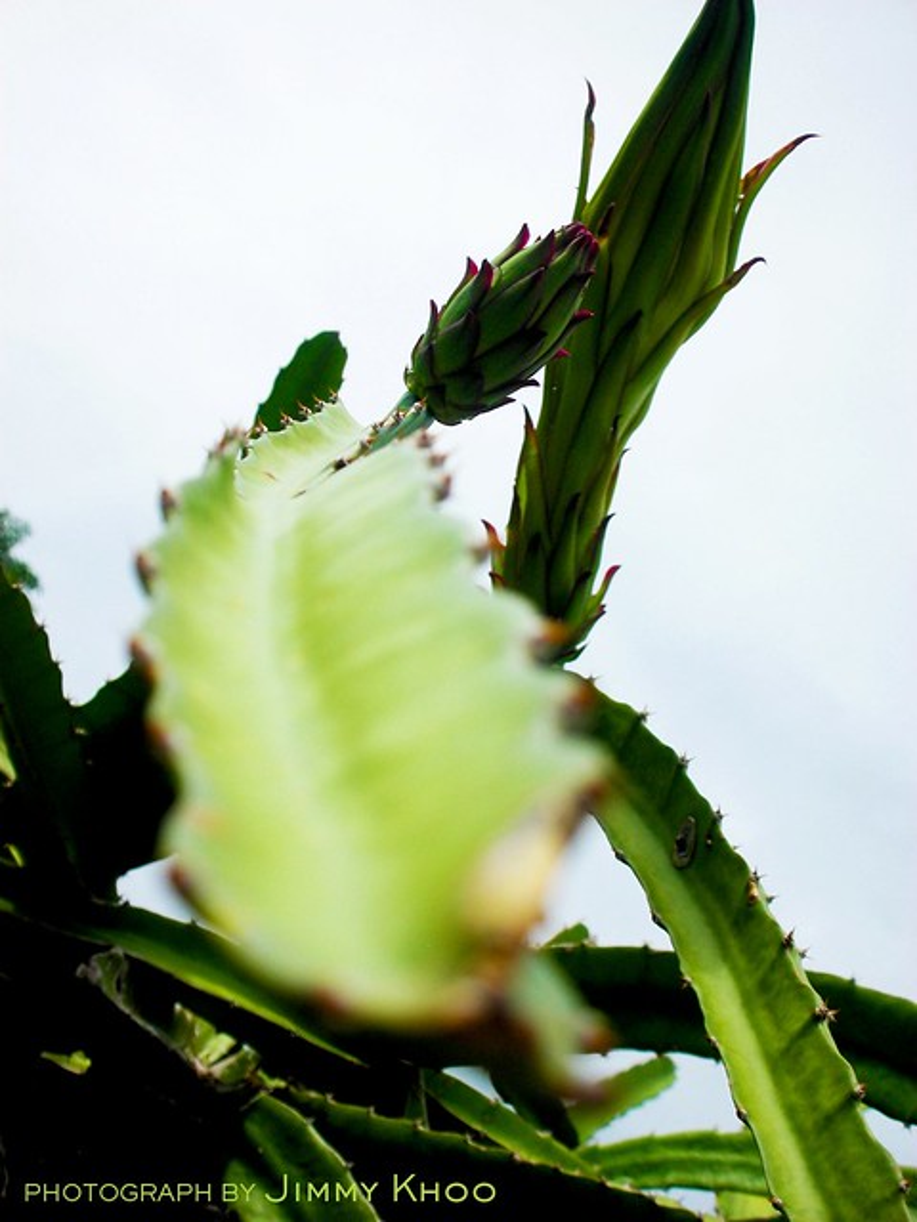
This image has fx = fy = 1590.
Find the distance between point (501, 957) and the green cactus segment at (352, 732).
Approximately 2.1 inches.
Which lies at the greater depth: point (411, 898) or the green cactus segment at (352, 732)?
The farther one is the green cactus segment at (352, 732).
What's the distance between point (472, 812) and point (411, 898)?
About 0.6 inches apart.
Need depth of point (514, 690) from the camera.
Roughly 9.1 inches.
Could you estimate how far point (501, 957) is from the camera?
That's 7.8 inches.
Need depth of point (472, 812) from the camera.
Its depth is about 8.4 inches.
